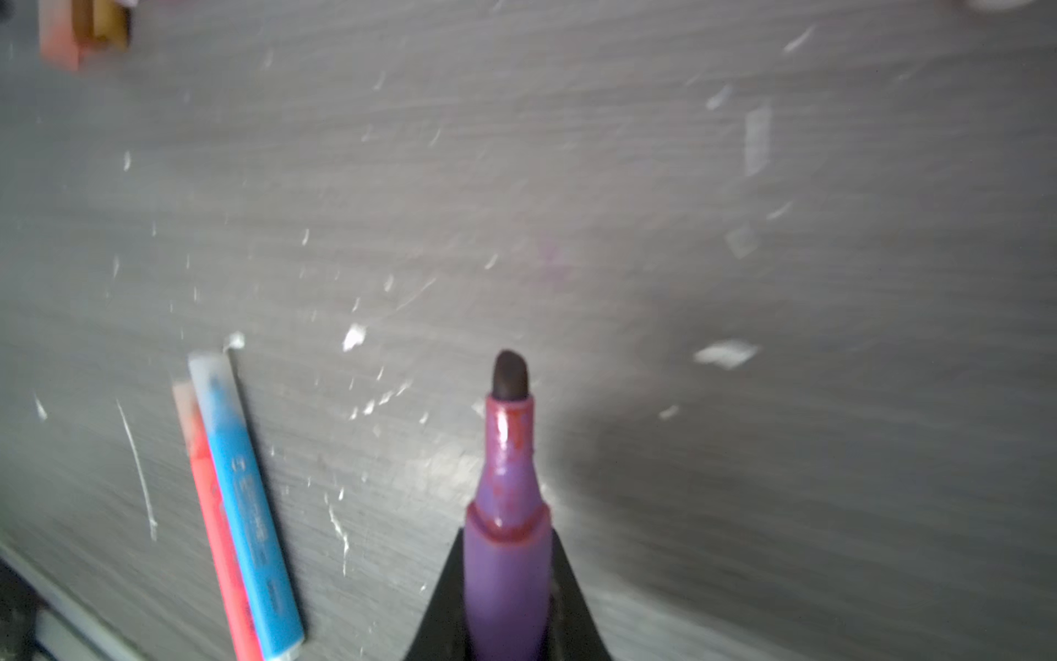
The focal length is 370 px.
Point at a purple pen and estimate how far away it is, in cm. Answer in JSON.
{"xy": [497, 572], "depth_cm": 5.6}
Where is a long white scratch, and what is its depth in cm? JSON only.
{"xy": [152, 521], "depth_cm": 21.0}
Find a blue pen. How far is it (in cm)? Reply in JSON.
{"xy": [269, 593], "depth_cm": 15.8}
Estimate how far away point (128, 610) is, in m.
0.22
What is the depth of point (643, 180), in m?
0.11
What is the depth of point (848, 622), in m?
0.10
